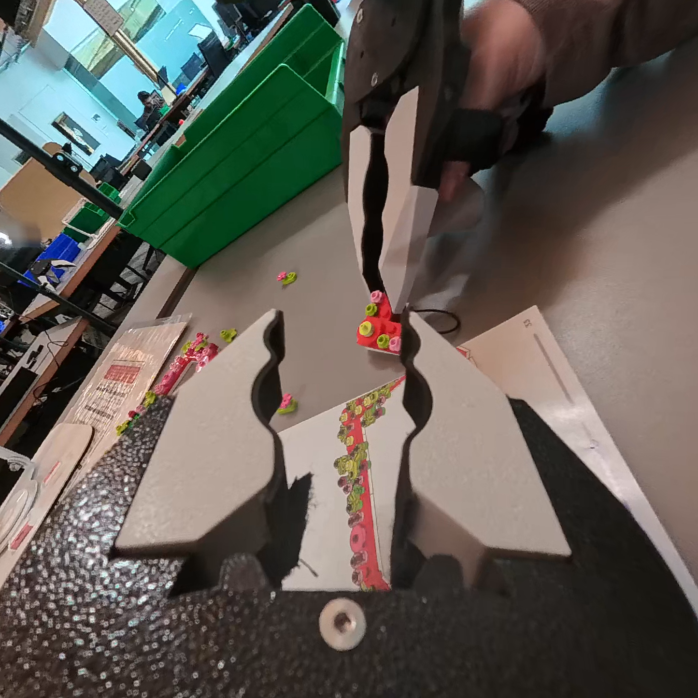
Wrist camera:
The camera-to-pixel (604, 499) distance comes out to 2.8 inches.
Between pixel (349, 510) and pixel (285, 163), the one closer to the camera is pixel (349, 510).
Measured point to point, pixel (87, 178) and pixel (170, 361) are 65.8 inches apart.
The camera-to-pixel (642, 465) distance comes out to 4.9 inches.
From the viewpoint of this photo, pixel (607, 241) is 6.9 inches away.
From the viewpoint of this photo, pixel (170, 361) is 15.9 inches away.
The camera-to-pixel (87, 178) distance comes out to 63.2 inches.
